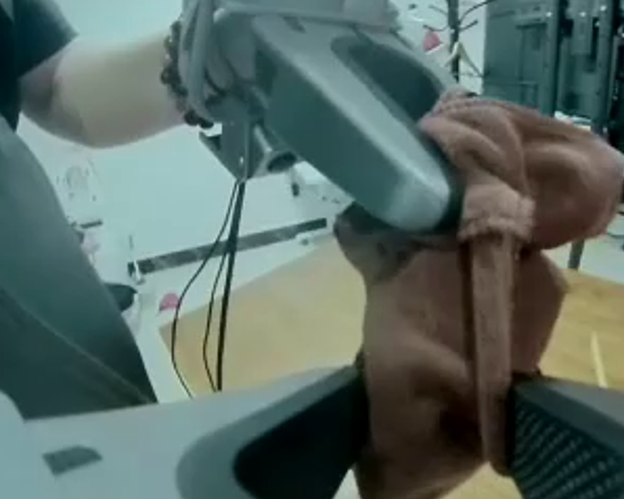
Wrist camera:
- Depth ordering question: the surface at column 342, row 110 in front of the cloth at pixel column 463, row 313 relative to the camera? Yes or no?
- no
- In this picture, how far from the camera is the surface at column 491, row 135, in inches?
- The depth is 3.5 inches.
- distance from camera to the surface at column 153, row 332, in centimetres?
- Roughly 193.7 centimetres.
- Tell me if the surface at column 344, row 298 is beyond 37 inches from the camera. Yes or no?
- no
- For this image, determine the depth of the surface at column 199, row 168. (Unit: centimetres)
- Depth: 233.6 centimetres.
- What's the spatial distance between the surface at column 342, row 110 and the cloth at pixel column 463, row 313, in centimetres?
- It's about 7.9 centimetres.
